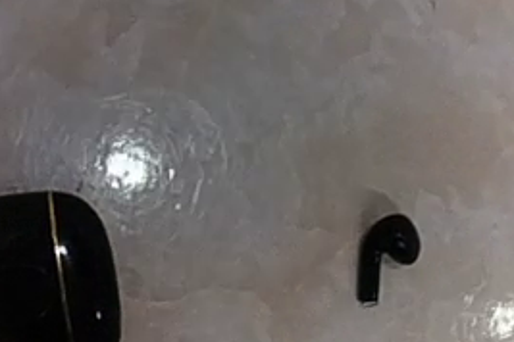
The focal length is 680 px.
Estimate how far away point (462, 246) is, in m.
0.236
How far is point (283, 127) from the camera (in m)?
0.223
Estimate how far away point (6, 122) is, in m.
0.189
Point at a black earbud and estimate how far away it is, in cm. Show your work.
Position in the image: (397, 239)
Edges: (356, 282), (413, 222)
Size in pixels = √((413 − 356)² + (282 − 222)²) = 83 px
Physical size ≈ 2.7 cm
Depth = focal length × physical size / size in pixels = 680 × 2.7 / 83 = 22.1 cm
